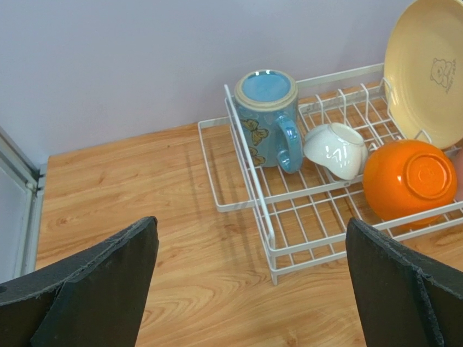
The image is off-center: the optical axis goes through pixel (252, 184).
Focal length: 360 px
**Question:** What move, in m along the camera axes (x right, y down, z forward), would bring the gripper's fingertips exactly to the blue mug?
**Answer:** (0.018, -0.135, 0.309)

